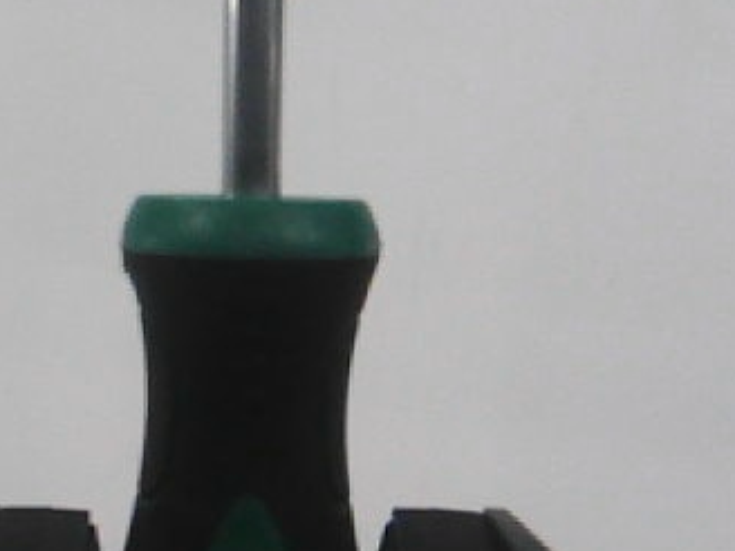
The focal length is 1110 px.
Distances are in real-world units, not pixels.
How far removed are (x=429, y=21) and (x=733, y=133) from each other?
75mm

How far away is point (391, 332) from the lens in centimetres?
26.5

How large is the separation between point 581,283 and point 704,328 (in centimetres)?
3.0

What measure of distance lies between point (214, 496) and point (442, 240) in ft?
0.571

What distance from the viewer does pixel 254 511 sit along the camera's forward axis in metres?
0.096

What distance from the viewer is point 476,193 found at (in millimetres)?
266

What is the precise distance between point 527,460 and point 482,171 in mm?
69

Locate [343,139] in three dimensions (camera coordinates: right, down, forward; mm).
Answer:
(-6, -32, 264)

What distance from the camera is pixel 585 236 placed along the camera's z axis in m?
0.270

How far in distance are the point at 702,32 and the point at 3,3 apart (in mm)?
164

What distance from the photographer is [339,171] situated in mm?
263

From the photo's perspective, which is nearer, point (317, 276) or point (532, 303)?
point (317, 276)

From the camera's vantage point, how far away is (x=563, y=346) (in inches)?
10.55

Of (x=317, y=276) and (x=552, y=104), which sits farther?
(x=552, y=104)

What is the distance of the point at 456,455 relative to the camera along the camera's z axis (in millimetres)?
265

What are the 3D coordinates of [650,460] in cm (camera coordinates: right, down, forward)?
(6.6, 4.4, 27.1)

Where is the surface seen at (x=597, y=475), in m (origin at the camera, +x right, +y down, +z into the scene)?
(0.054, 0.047, 0.269)

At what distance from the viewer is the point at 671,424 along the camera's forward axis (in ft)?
0.890

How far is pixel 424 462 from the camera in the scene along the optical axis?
0.264 metres

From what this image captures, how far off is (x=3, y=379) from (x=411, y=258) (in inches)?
3.99

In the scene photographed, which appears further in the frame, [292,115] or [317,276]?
[292,115]
